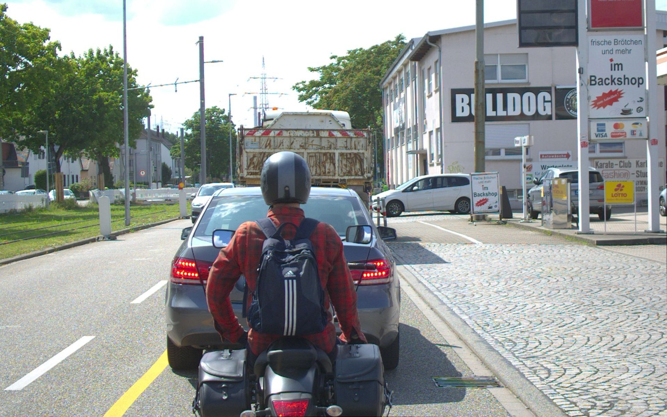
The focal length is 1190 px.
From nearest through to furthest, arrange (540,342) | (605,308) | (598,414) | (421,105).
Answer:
(598,414) → (540,342) → (605,308) → (421,105)

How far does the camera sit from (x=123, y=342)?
11.4m

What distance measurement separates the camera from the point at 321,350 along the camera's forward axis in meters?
5.45

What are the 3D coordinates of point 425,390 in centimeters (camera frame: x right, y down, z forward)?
(70, 138, 889)

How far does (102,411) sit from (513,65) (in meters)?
43.9

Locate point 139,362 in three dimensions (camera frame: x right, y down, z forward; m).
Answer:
(-1.62, 1.33, 10.06)

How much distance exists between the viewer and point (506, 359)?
10.1m

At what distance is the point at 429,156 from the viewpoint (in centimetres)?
6007

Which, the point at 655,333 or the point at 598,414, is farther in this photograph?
the point at 655,333

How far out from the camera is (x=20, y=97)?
196 ft

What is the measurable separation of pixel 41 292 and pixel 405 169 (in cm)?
6135

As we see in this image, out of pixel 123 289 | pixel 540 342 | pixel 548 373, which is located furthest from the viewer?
pixel 123 289

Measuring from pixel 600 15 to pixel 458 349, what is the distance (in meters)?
16.8

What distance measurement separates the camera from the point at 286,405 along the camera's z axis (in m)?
4.91

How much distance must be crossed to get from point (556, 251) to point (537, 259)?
5.74 ft

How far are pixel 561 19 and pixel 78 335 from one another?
665 inches

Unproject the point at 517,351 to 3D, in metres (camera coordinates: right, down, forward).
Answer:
(1.63, 1.29, 10.43)

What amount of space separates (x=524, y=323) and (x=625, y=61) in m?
15.1

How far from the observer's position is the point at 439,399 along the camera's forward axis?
27.7 ft

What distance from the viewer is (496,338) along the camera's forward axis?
11251 mm

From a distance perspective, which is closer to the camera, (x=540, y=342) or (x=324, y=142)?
(x=540, y=342)

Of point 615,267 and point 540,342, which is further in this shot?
point 615,267

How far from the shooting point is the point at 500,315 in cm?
1309
